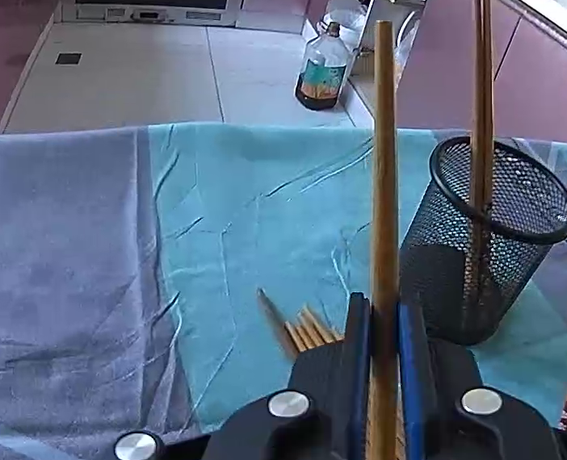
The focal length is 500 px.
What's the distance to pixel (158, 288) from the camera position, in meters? 0.279 m or so.
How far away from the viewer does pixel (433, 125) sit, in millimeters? I'd estimate 1337 mm.
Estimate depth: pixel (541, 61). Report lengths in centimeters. Estimated at 88.3 cm.
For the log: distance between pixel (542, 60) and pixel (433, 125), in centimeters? The distance is about 47.0 cm.
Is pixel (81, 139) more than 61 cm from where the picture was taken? No.
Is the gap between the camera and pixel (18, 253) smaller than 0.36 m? Yes.
